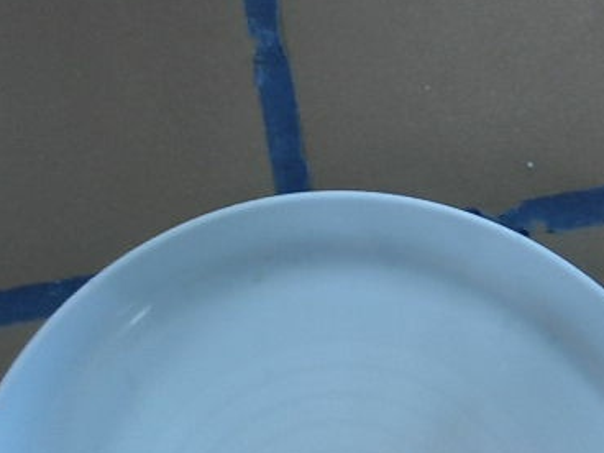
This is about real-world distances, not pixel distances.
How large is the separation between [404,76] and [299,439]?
0.099 meters

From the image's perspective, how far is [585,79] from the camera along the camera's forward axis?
19.5 cm

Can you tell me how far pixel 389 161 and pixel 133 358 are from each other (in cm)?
8.3

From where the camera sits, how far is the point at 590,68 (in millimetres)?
195

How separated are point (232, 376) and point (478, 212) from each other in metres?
0.076

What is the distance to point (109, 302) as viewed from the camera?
0.625 ft

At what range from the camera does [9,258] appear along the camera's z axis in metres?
0.214

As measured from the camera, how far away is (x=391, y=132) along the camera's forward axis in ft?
0.661

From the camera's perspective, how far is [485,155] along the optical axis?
19.6 cm

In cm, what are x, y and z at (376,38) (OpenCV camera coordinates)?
(2.0, -5.1, 20.5)

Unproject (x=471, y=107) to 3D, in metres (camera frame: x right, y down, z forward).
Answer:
(0.045, -0.032, 0.199)

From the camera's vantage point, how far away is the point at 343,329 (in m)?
0.192

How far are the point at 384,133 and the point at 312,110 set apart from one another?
2.1 cm

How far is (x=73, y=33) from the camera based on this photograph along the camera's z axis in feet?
0.720

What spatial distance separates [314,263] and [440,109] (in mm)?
54

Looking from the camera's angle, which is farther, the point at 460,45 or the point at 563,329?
the point at 460,45

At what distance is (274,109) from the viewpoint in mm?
207

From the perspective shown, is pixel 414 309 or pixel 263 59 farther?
pixel 263 59

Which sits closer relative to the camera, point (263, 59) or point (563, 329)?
point (563, 329)

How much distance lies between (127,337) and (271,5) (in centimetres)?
9.7

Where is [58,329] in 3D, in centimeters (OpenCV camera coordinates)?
(-5.9, 2.5, 18.9)
